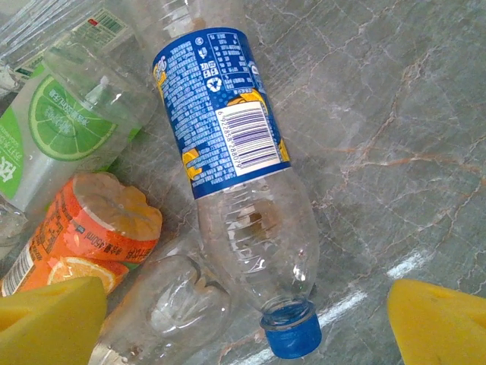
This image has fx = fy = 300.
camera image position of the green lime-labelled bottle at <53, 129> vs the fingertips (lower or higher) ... Higher.
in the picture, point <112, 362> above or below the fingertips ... Below.
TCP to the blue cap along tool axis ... 3.3 centimetres.
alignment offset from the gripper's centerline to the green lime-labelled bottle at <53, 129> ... Left 10.6 centimetres and up 2.7 centimetres.
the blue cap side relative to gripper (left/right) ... Right.
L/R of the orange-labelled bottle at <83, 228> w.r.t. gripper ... Left.
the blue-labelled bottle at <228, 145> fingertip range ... 7.0 centimetres.
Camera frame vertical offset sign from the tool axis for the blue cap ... Down.
